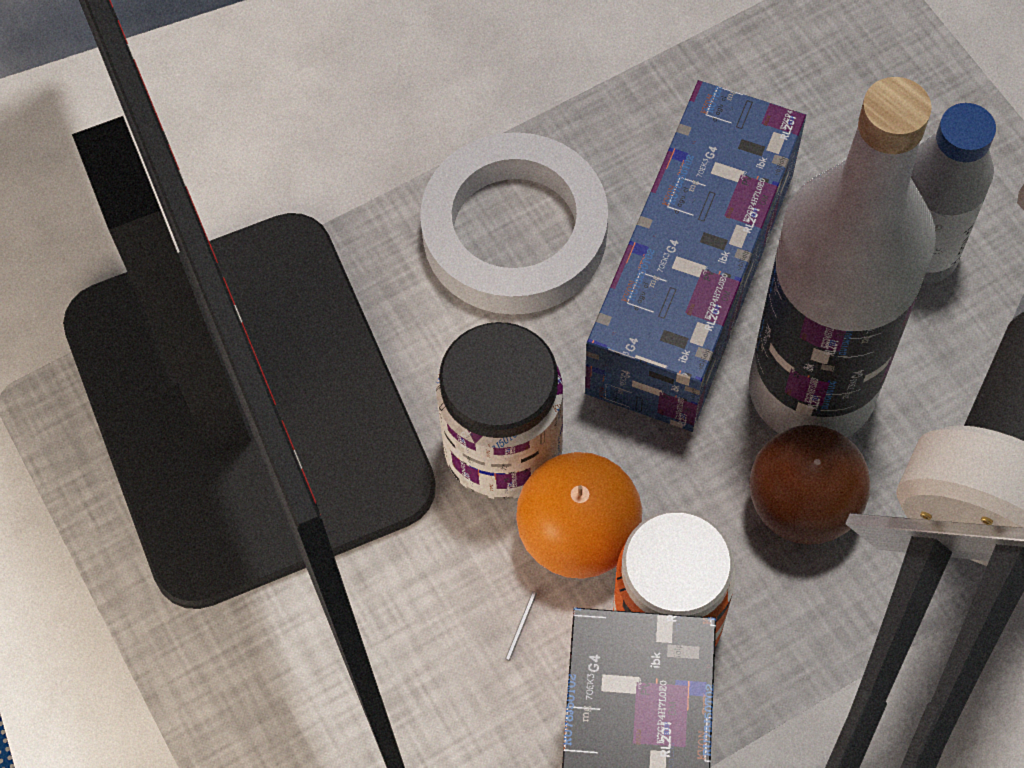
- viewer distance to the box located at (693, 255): 105.5 cm
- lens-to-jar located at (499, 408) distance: 98.3 cm
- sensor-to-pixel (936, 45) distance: 119.5 cm
